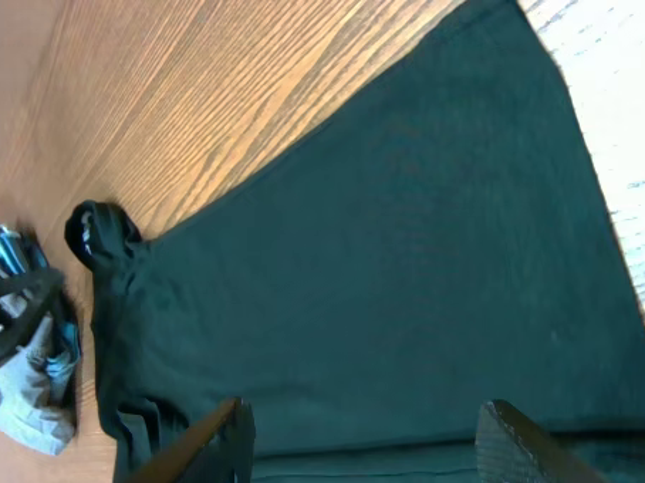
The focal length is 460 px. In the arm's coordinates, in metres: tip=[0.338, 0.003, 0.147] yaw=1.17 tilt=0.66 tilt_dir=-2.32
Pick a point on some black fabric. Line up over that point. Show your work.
Black fabric: at (391, 289)
Going straight down, the gripper lands at: (561, 272)
Error right in the picture: about -0.097 m
Error up in the picture: about -0.026 m
Picture right, in the arm's axes = (cos(yaw), sin(yaw)) = (cos(1.17), sin(1.17)) = (0.390, 0.921)
Picture up, in the arm's axes = (-sin(yaw), cos(yaw)) = (-0.921, 0.390)
Move = error right * picture right + error up * picture up = -0.097 * (0.390, 0.921) + (-0.026) * (-0.921, 0.390) = (-0.014, -0.099) m
Goal = tip + move = (0.338, 0.003) + (-0.014, -0.099) = (0.324, -0.096) m
Distance to move = sqrt((-0.014)^2 + (-0.099)^2) = 0.100 m
Lined up to begin with (within 0.02 m)? 0.100 >= 0.02, so no
